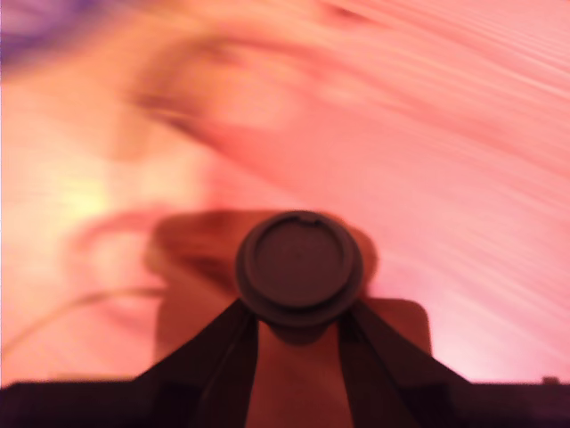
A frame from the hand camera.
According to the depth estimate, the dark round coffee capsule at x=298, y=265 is 106 millimeters from the camera.
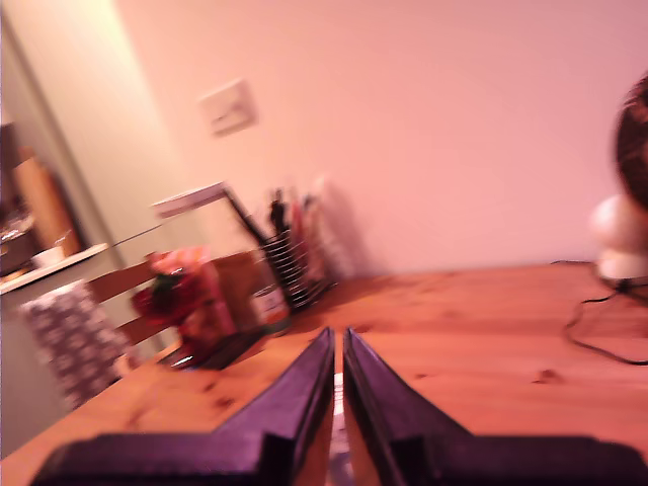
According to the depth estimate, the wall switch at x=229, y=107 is 1023 millimeters from the camera.
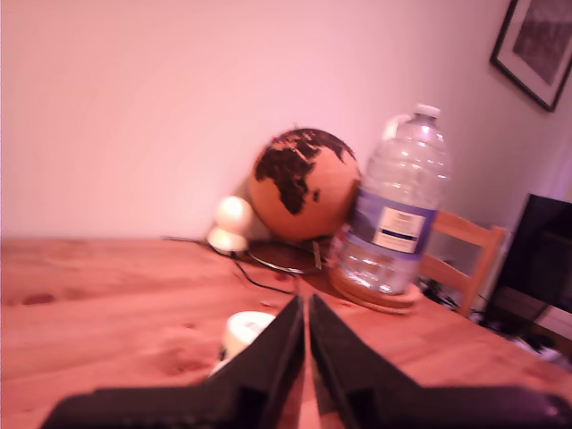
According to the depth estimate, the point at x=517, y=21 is 1517 millimeters from the camera.
